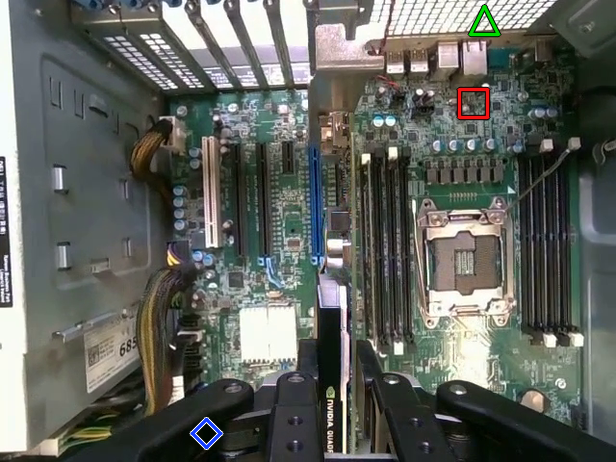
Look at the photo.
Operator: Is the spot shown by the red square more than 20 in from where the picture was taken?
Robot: No
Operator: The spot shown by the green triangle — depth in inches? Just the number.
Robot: 9.7
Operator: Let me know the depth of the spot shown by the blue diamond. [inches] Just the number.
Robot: 3.7
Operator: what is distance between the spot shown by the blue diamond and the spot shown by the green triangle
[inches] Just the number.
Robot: 11.1
